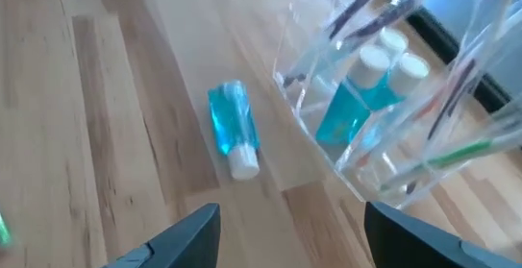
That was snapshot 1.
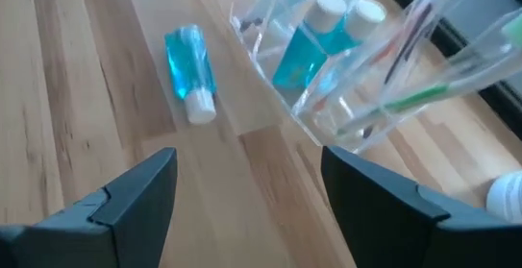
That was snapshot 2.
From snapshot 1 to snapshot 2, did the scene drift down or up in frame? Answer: Up
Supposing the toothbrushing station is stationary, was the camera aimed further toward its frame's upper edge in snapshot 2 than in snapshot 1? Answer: No
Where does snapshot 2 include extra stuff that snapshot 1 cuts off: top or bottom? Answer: Bottom
